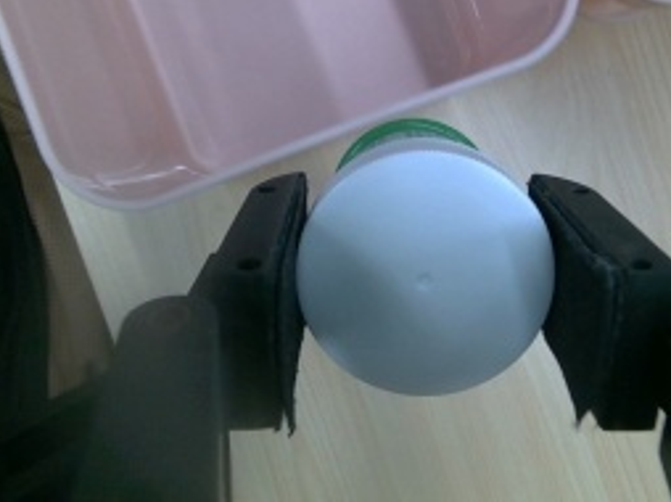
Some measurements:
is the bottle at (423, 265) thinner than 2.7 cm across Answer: No
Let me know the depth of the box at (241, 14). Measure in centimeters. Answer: 28.3 cm
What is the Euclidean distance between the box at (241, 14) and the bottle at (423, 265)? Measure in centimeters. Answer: 23.0 cm
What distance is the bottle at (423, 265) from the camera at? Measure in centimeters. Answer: 8.5 cm
